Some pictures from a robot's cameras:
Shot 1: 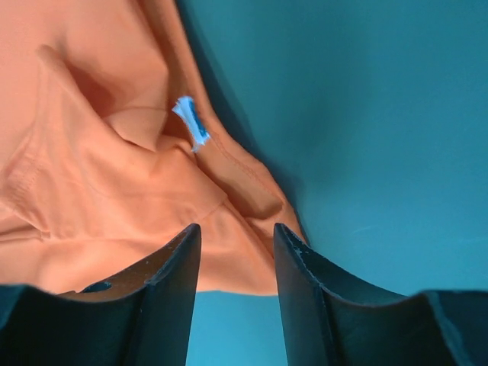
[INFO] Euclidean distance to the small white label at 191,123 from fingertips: 6 cm
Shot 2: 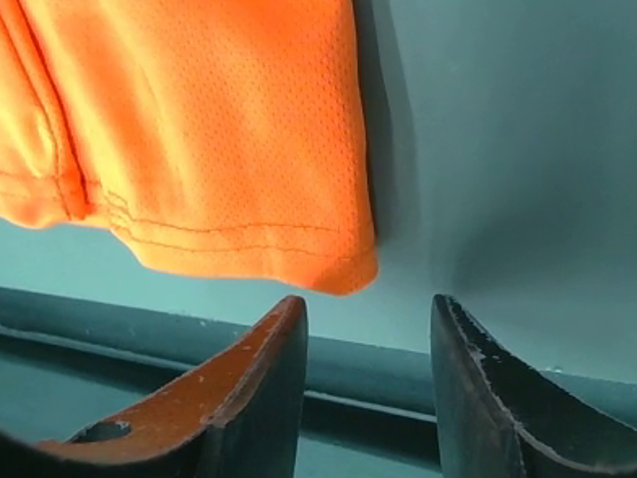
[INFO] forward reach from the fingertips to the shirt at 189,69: 4 cm
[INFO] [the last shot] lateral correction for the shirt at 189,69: left: 4 cm
